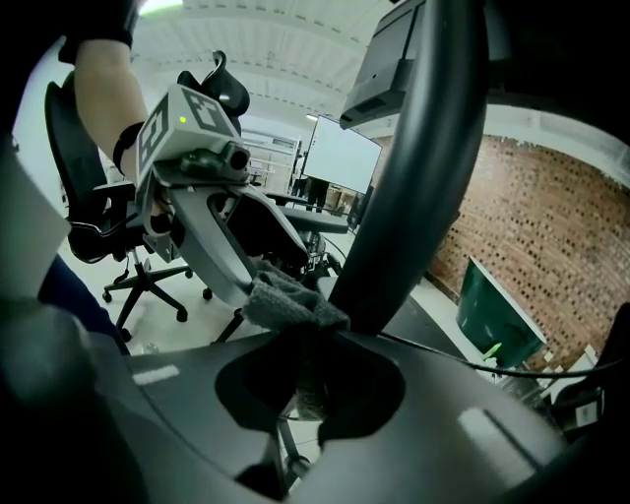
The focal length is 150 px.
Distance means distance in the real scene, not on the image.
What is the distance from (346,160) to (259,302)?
2.479m

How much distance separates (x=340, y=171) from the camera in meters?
2.119

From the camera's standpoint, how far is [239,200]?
139mm

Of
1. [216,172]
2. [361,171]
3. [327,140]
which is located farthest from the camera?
[361,171]

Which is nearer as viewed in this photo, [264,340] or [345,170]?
[264,340]

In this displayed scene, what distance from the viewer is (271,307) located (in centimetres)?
8.9

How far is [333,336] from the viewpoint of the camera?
3.47 inches

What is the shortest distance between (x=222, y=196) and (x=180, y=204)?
0.046 meters

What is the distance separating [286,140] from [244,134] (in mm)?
1303

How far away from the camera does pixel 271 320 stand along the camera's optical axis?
9.0 centimetres

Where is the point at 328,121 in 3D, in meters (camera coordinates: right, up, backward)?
(0.171, 1.804, -1.670)

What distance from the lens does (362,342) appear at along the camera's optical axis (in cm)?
7.2

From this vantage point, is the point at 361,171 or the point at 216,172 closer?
the point at 216,172

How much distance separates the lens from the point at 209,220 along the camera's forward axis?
89 millimetres

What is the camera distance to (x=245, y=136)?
3.562 meters

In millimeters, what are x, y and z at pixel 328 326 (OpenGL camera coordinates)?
(8, -51, -96)

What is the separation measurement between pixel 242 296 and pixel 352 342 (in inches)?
2.63

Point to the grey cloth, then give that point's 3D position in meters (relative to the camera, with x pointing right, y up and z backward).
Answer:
(290, 301), at (-0.017, -0.033, -0.096)
